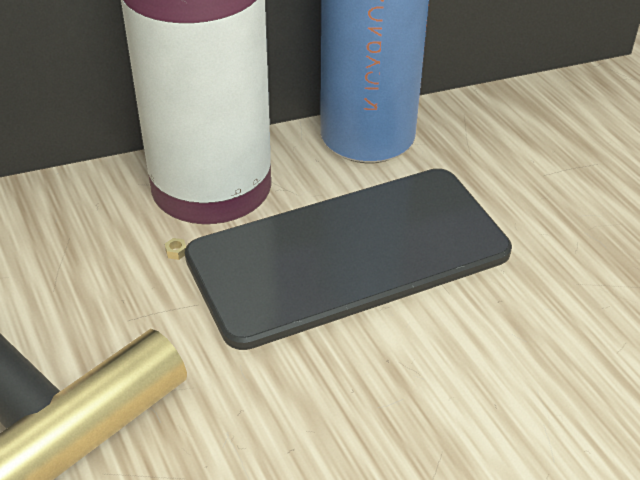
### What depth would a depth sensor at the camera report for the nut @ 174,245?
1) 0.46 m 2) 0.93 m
1

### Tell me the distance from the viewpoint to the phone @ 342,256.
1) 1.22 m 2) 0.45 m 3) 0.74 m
2

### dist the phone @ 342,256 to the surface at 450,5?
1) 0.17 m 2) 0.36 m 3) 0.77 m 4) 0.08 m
1

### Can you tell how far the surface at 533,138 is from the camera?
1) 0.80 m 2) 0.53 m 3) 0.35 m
2

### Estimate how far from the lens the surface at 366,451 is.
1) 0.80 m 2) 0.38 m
2

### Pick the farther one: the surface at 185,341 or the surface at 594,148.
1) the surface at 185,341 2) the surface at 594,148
2

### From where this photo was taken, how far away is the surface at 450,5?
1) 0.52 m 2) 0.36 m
1

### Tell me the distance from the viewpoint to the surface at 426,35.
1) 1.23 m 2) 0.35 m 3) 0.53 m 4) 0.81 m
3

